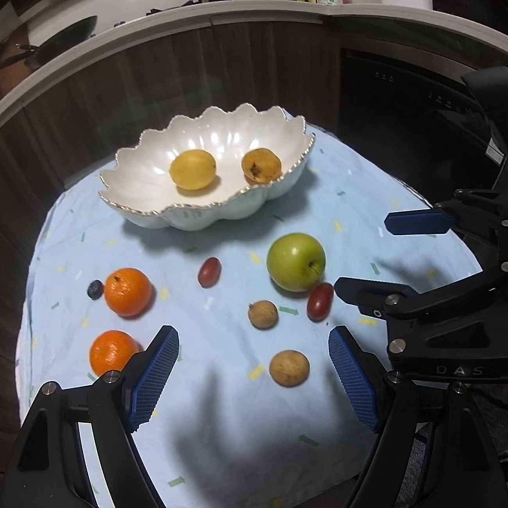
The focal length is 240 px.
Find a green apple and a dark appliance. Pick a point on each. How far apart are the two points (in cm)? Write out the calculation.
Green apple: at (295, 261), depth ≈ 17.5 cm
Dark appliance: at (405, 117), depth ≈ 45.0 cm
Offset in the image plane ≈ 53.6 cm
Depth offset = 45.0 − 17.5 = 27.5 cm
Straight-line distance = √(offset in the image plane² + depth offset²) = √(53.6² + 27.5²) = 60.2 cm
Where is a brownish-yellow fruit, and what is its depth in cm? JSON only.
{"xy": [261, 165], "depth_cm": 26.0}
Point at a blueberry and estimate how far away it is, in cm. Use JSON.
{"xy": [94, 290], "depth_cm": 21.4}
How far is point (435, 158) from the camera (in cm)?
42.9
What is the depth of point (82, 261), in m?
0.254
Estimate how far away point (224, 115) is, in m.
0.351
